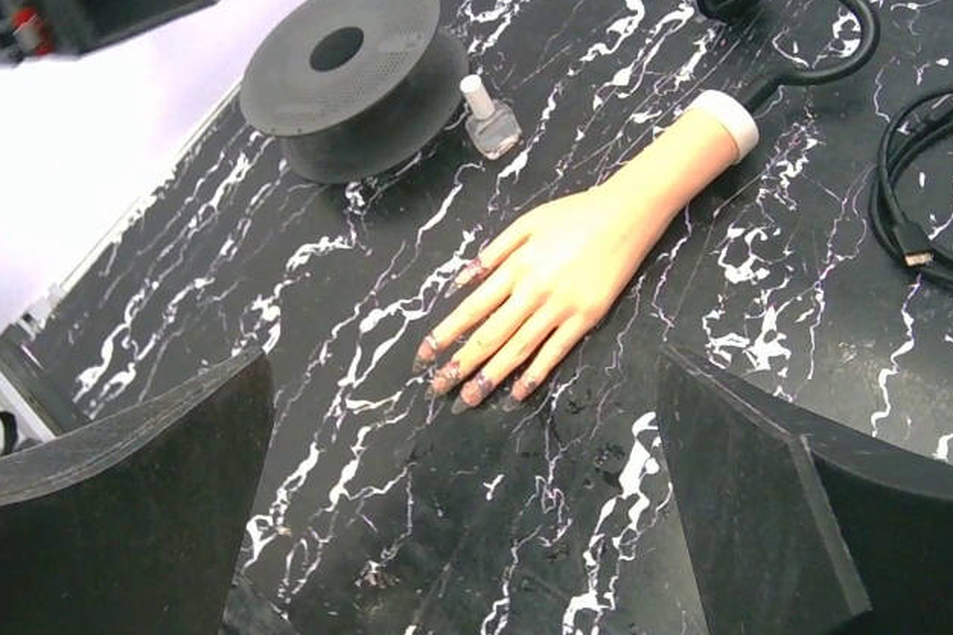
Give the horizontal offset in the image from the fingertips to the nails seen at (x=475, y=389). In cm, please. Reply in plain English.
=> The TCP must translate sideways to align with the nails seen at (x=475, y=389), by 1 cm right.
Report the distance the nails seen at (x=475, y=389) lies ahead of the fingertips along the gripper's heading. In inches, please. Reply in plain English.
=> Only counting the approach direction, the nails seen at (x=475, y=389) is forward of the fingertip plane by 5 in.
